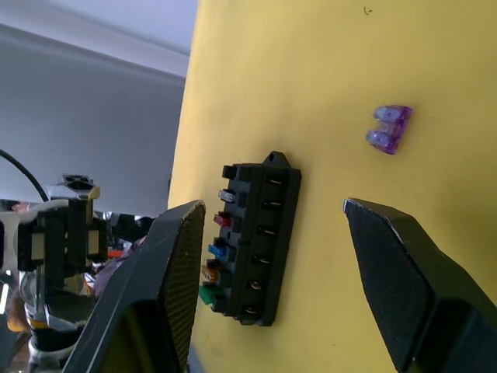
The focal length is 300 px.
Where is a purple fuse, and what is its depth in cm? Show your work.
Position in the image: (392, 116)
Edge pixels: (378, 149), (395, 105)
Size in pixels = sqrt((395 - 378)^2 + (149 - 105)^2) = 47 px
True size: about 1.7 cm
Distance = focal length * true size / size in pixels = 300 * 1.7 / 47 = 10.9 cm
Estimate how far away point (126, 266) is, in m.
0.07
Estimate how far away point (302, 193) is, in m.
0.17
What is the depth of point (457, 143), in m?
0.09
